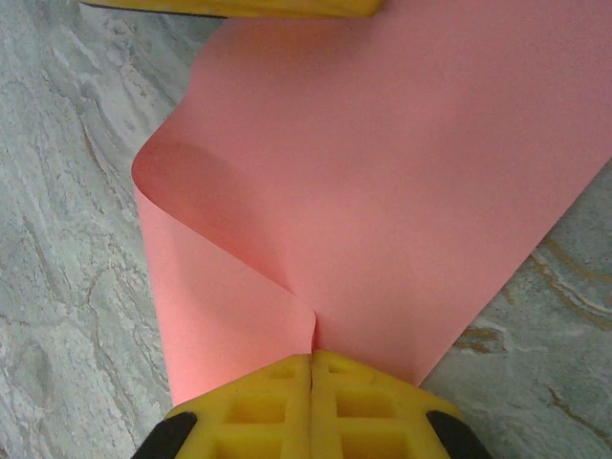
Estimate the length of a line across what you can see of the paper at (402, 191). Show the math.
Physical span ~ 12.4 cm
Endpoints: (141, 212), (593, 176)
Span in pixels = sqrt((593 - 141)**2 + (212 - 176)**2) = 453 px
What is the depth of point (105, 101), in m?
0.136
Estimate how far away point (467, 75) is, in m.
0.076
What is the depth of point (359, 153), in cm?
8.8
